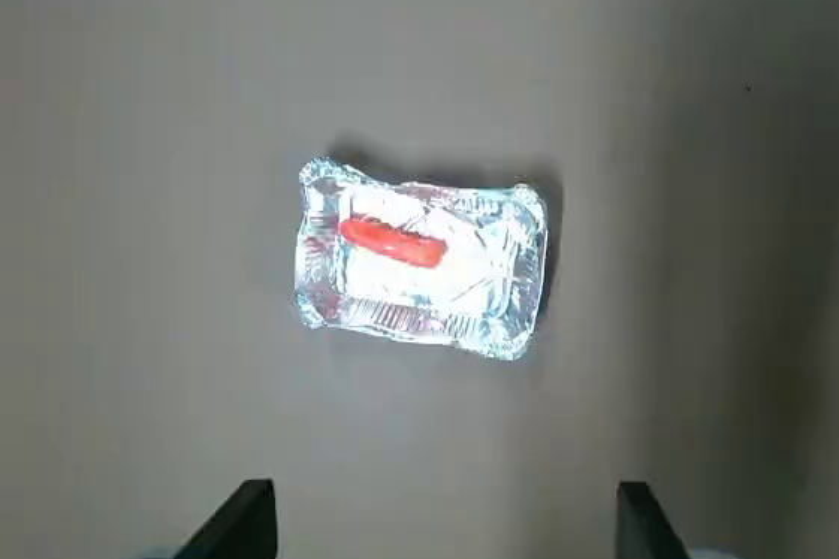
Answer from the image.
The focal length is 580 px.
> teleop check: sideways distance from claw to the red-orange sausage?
2.3 inches left.
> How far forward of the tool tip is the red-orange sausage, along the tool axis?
Approx. 15.5 inches.
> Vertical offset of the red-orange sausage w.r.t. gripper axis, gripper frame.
2.0 inches up.
